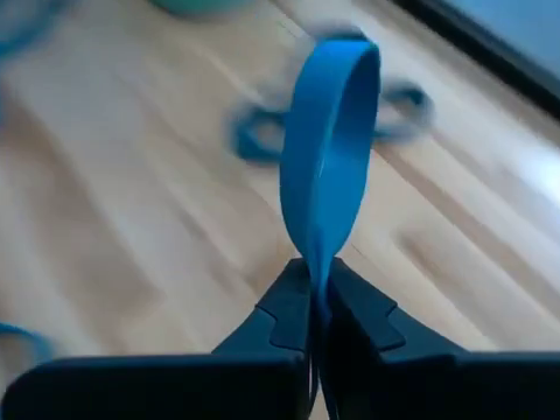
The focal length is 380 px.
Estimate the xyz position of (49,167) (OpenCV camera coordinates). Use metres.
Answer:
(-0.157, -0.029, 0.257)

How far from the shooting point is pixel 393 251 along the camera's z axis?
0.24m

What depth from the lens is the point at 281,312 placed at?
71 mm

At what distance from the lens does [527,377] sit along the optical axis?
34mm

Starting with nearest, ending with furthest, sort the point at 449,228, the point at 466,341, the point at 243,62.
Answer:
the point at 466,341, the point at 449,228, the point at 243,62

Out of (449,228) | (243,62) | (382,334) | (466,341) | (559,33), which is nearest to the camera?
(382,334)

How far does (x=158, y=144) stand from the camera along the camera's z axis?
0.889ft

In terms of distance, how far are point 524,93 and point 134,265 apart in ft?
1.08

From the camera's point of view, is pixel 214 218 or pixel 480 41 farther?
pixel 480 41

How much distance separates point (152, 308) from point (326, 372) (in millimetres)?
155

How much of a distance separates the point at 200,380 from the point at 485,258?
10.03 inches

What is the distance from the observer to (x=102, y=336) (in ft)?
0.69

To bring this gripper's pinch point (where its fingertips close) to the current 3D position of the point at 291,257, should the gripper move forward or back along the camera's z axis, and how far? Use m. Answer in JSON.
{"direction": "forward", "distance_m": 0.129}

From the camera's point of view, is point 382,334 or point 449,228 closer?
point 382,334

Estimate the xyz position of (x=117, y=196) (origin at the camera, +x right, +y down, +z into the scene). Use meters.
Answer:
(-0.107, -0.009, 0.250)

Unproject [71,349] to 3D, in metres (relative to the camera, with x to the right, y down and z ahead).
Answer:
(-0.114, 0.076, 0.207)

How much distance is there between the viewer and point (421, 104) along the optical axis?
11.82 inches

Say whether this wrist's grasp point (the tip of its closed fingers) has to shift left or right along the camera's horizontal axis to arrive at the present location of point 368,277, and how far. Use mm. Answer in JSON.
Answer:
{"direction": "right", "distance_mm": 43}

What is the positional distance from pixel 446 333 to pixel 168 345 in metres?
0.16

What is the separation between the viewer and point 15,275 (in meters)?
0.22

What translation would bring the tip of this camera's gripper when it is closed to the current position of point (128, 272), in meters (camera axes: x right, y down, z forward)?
(-0.102, 0.019, 0.119)

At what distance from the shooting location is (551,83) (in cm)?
30.5

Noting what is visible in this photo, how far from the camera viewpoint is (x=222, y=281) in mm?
229

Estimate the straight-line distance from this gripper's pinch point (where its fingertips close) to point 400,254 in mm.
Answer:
150

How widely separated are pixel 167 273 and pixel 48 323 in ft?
0.23

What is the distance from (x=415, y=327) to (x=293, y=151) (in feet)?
0.15

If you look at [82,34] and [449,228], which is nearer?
[449,228]
